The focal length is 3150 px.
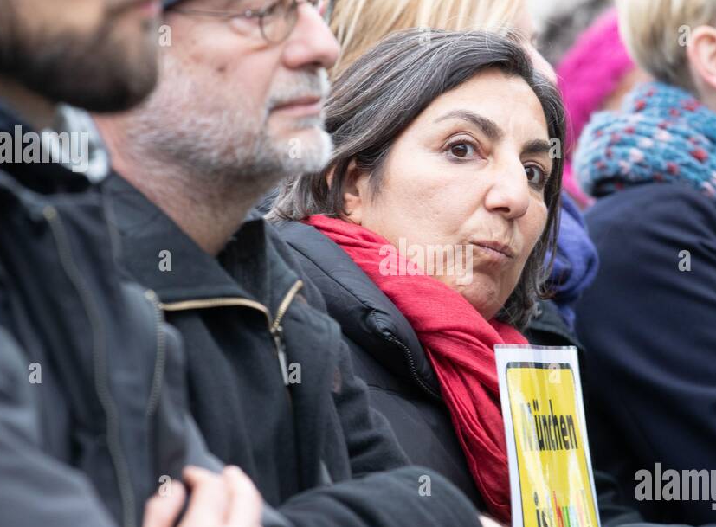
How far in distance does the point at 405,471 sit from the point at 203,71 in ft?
2.48

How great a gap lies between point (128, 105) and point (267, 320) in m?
1.03

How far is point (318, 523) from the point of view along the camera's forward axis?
4.58 m

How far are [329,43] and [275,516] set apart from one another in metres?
1.14

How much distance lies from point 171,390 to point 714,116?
4.48m

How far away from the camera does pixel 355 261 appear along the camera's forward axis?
664 cm

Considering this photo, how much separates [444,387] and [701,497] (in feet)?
5.03

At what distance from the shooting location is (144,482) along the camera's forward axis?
4023 millimetres

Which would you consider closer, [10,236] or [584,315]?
[10,236]

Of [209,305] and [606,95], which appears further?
[606,95]

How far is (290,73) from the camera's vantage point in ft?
17.1

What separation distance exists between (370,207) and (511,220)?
12.4 inches

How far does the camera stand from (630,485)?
313 inches

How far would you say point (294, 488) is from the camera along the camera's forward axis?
515 cm

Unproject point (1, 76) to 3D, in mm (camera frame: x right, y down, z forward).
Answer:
(-449, -236, 3979)

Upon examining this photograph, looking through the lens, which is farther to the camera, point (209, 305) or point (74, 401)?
point (209, 305)

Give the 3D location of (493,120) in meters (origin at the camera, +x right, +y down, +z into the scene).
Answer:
(0.30, -0.31, 6.92)

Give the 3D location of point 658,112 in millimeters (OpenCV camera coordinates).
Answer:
(832, -420, 8701)

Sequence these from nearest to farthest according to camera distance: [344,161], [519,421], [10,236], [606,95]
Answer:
1. [10,236]
2. [519,421]
3. [344,161]
4. [606,95]

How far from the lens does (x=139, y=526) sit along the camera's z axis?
13.2 feet

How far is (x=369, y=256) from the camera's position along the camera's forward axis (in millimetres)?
6670

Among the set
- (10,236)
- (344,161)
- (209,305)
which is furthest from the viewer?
(344,161)

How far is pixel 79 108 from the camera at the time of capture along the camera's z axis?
13.7ft
